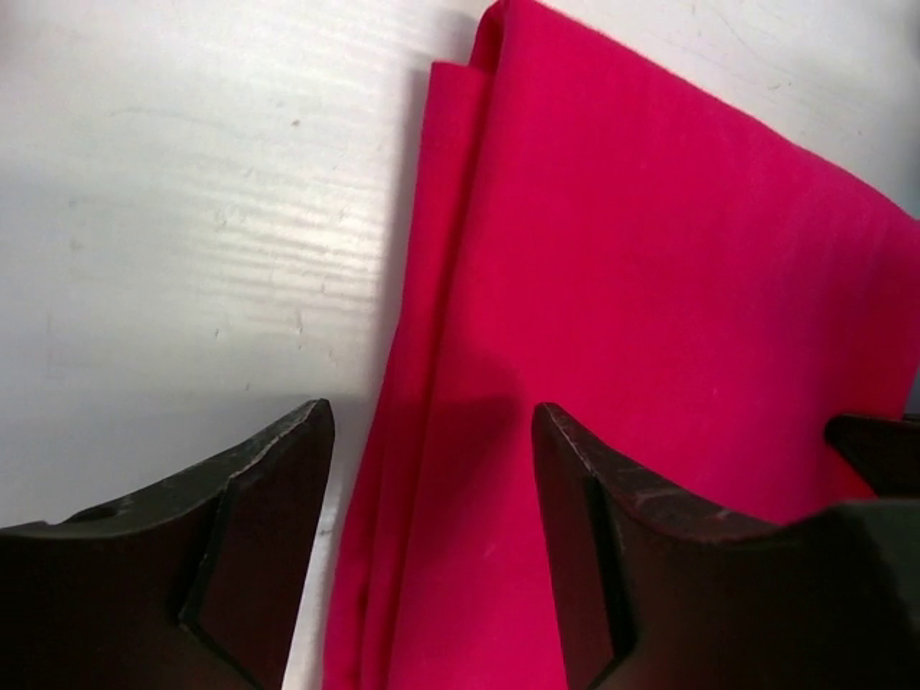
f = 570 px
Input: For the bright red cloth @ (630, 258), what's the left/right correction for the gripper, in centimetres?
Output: The lateral offset of the bright red cloth @ (630, 258) from the gripper fingertips is 6.0 centimetres right.
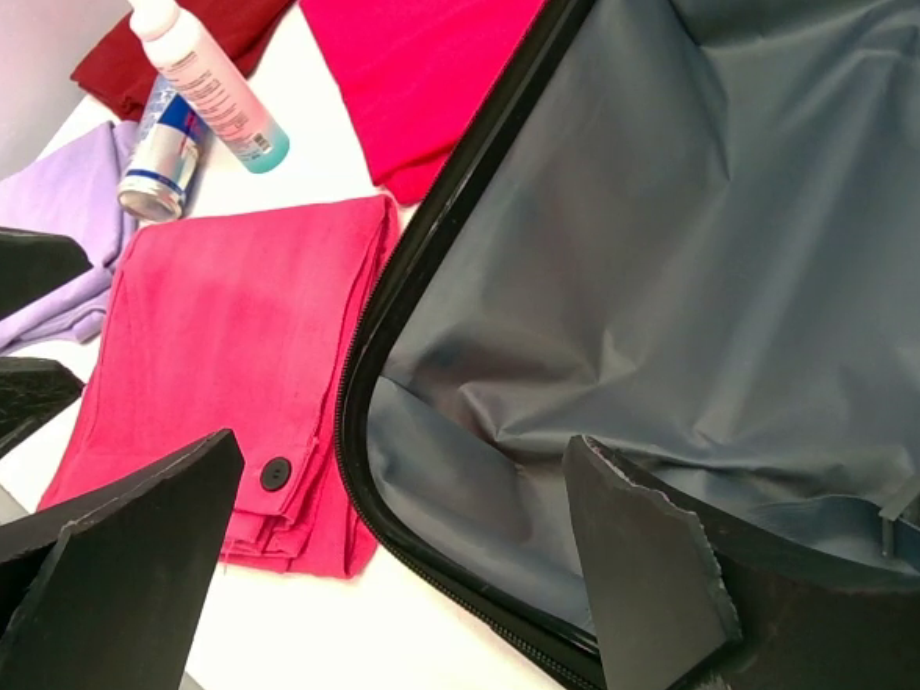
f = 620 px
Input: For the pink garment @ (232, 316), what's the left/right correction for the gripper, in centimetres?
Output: The lateral offset of the pink garment @ (232, 316) from the gripper fingertips is 12.8 centimetres left.
